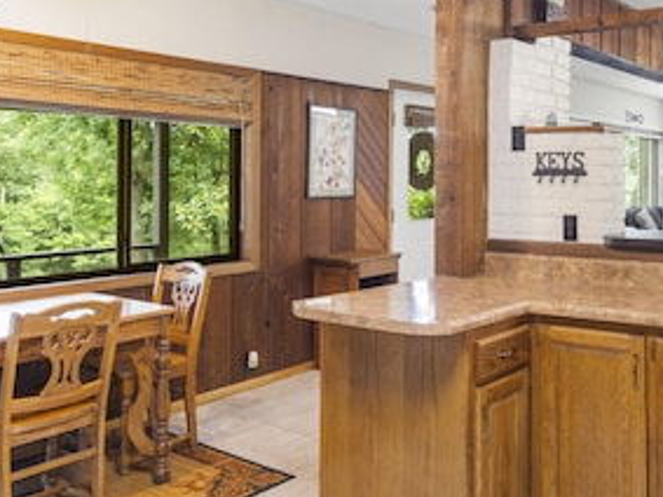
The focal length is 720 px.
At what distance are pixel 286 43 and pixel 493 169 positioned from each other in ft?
6.93

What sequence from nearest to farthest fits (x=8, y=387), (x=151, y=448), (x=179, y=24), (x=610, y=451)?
(x=610, y=451), (x=8, y=387), (x=151, y=448), (x=179, y=24)

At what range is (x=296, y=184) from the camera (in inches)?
205

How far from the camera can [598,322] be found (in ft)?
7.95

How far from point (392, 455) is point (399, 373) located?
283 mm

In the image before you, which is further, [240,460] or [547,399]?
[240,460]

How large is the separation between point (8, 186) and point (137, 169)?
2.38ft

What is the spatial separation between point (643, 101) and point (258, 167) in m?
5.65

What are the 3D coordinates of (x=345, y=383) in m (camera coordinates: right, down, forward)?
(0.07, 0.47, 2.69)

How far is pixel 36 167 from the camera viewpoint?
4417 mm

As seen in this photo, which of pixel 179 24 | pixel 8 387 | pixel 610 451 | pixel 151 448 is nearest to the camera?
pixel 610 451

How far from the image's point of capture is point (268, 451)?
12.9 ft

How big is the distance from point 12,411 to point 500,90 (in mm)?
2439

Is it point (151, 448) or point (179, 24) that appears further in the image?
point (179, 24)

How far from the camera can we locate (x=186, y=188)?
495 centimetres

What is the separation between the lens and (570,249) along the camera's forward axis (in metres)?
3.18

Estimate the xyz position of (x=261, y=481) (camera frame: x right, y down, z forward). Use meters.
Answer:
(-0.28, 1.04, 3.57)

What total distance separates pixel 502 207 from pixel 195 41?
2.24 metres

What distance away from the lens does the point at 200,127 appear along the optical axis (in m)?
4.92

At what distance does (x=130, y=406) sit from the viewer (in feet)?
12.3

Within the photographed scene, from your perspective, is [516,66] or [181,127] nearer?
[516,66]

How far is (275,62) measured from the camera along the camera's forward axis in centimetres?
496

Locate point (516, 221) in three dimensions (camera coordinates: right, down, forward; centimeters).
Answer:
(90, -13, 343)
